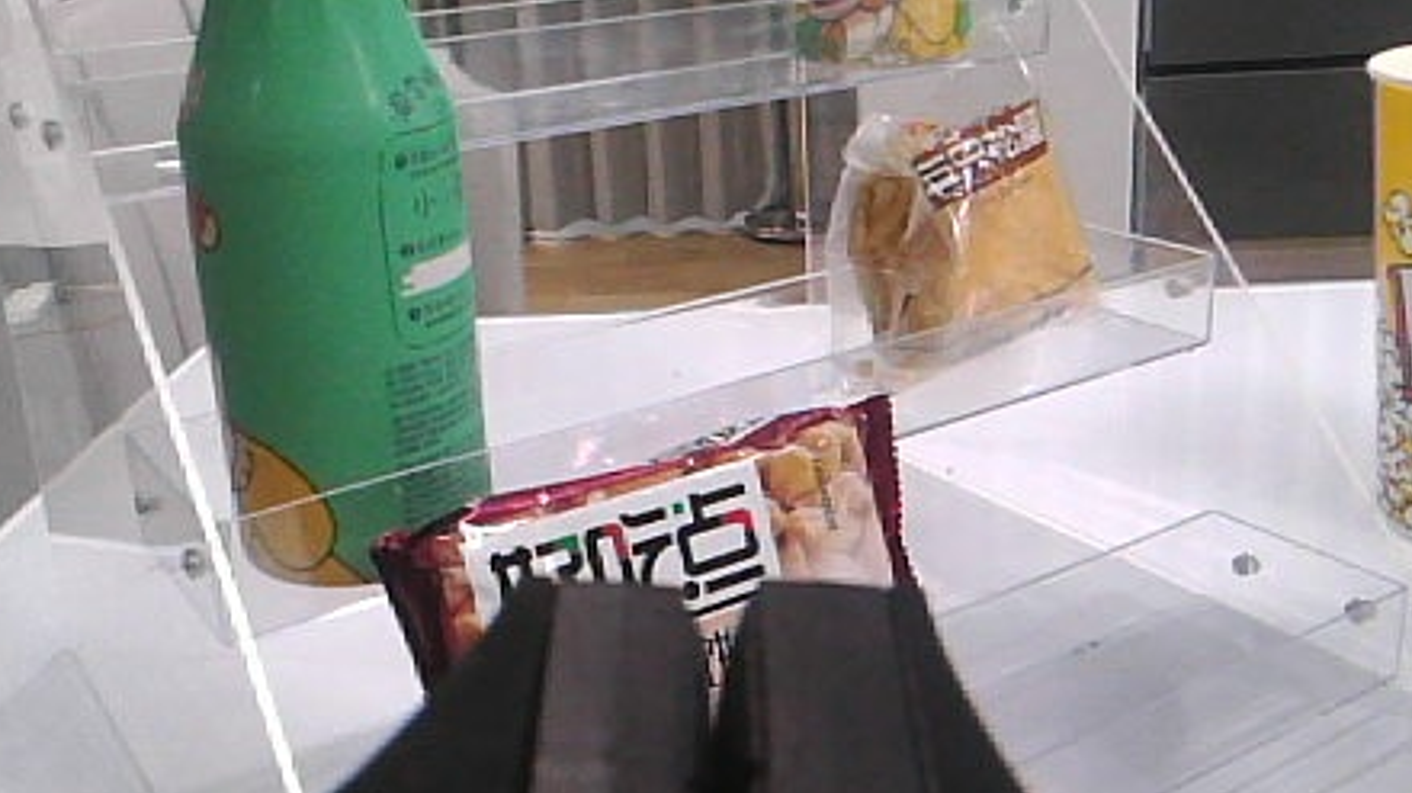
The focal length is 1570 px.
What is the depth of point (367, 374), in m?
0.37
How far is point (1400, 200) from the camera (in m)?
0.57
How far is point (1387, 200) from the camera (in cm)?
58.0
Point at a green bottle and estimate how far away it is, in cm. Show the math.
Location: (316, 126)
Opposite edges: (181, 156), (455, 122)
Span in the image = sqrt((455 - 181)**2 + (156 - 122)**2) = 276 px
Physical span ~ 6.3 cm
Depth = focal length * physical span / span in the image = 1570 * 6.3 / 276 = 35.8 cm
